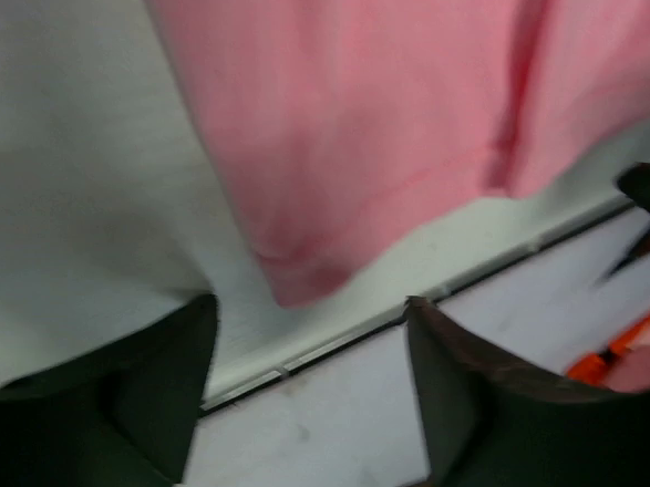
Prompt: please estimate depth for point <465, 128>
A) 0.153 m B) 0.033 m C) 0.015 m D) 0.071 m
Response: A) 0.153 m

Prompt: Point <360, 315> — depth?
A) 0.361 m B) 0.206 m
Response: B) 0.206 m

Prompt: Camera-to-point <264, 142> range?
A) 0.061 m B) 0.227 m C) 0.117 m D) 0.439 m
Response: C) 0.117 m

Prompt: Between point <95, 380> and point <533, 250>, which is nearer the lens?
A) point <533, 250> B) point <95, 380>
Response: B) point <95, 380>

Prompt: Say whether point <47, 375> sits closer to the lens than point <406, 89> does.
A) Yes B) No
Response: A) Yes

